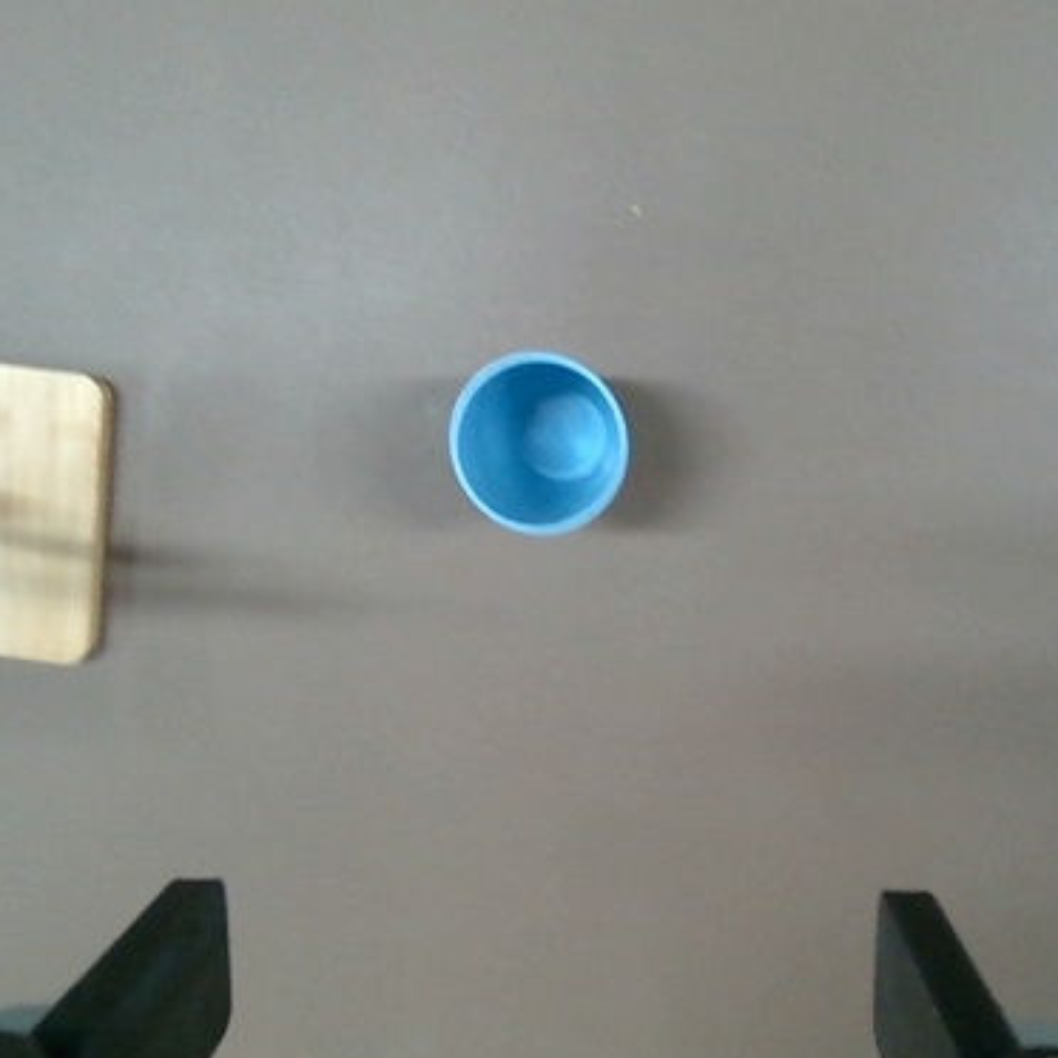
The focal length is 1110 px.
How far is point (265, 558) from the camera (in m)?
0.60
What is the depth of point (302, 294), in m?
0.58
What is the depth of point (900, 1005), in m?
0.14
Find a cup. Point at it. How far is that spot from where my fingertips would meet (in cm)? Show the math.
Where the fingertips would meet: at (554, 952), depth ≈ 16.4 cm
Cup: at (536, 422), depth ≈ 57.6 cm
Ahead = object depth − fingertip depth = 57.6 − 16.4 = 41.2 cm
Right of the fingertips ≈ -3.5 cm
Down from the fingertips ≈ -12.1 cm
Straight-line distance = √(ahead² + right² + down²) = √(41.2² + (-3.5)² + (-12.1)²) = 43.1 cm
